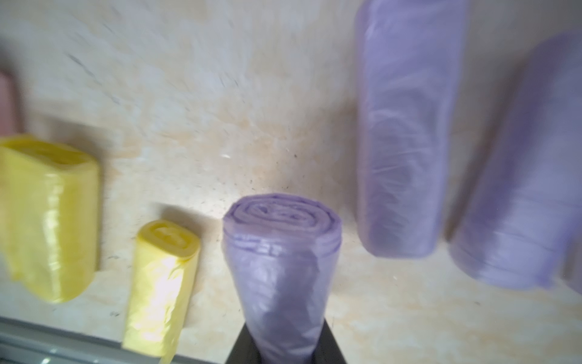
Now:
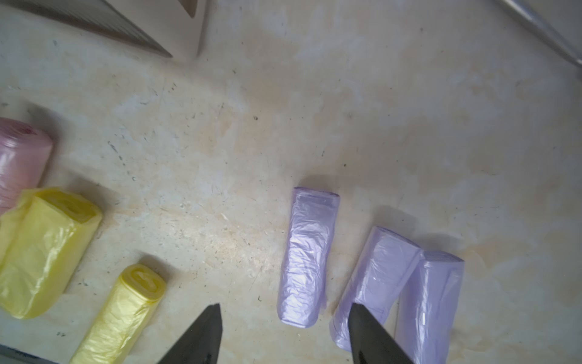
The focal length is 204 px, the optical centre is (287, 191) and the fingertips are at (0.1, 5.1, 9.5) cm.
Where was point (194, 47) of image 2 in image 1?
out of view
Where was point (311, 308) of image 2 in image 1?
[427, 225]
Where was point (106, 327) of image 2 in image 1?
[142, 299]
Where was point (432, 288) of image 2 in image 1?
out of view
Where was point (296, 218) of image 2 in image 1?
[376, 61]
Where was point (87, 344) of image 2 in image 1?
[130, 321]
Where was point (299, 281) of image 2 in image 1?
[396, 183]
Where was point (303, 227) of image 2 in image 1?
[393, 80]
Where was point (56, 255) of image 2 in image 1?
[55, 221]
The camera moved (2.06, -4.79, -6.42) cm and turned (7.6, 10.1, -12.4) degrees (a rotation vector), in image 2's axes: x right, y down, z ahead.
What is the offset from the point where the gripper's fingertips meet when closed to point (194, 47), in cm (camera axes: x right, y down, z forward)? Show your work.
Match in image 1: out of view, so can't triangulate
Estimated depth: about 14.4 cm
Right of the camera: about -6.6 cm
Down from the camera: about -9.5 cm
From the fingertips = (right, down, depth) - fingertips = (-6.6, -9.5, 14.4) - (0.1, 5.1, 9.5) = (-6.7, -14.6, 4.9) cm
Is that point where the fingertips would close? no
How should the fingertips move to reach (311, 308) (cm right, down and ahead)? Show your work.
Match in image 1: (427, 225)
Lens distortion: small
Corrected for the turn = (427, 225) rotated by (-7.6, -10.1, 12.4) degrees = (371, 273)
Parallax in x = 371 - 311 = 60 px
Pixels from centre = 371 - 287 = 84 px
Depth = (focal length * move right - pixels from centre * move ahead) / parallax = (204 * 2.06 - 84 * (-6.42)) / 60 = (420.24 - (-539.28)) / 60 = 959.52 / 60 = 16.0 cm
Right of the camera: about 1.9 cm
Down from the camera: about 8.5 cm
From the fingertips = (right, down, depth) - fingertips = (1.9, 8.5, 16.0) - (0.1, 5.1, 9.5) = (1.8, 3.4, 6.5) cm
Is that point where the fingertips would close? no
